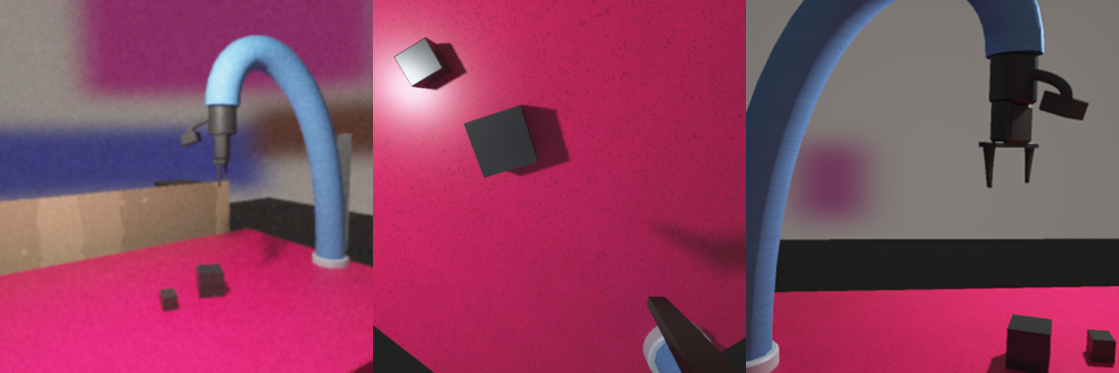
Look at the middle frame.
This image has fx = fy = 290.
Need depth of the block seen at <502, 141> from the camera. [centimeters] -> 26.5
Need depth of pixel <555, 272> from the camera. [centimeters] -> 37.2
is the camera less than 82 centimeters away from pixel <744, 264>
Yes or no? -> yes
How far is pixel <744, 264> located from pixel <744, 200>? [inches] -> 3.6
